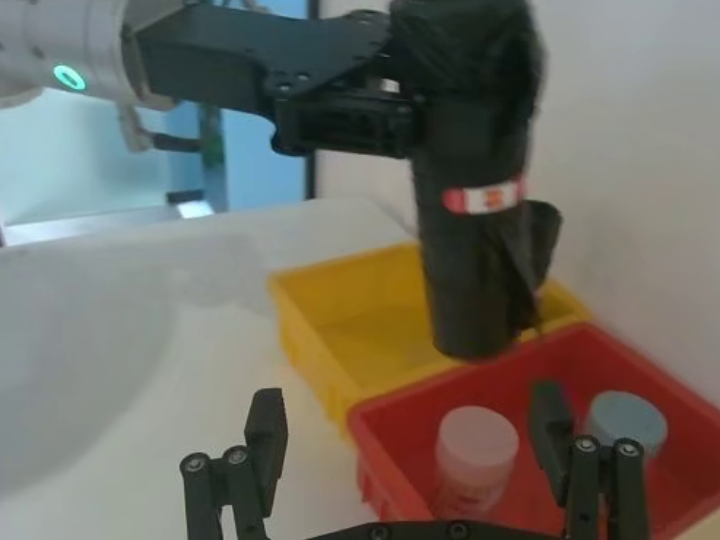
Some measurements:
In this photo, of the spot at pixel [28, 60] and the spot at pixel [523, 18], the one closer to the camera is the spot at pixel [523, 18].
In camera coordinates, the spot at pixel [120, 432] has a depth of 446 millimetres.
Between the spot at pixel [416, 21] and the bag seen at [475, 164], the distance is 55 millimetres.
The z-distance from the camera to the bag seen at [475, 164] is 217 millimetres.
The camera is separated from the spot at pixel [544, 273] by 457 millimetres.
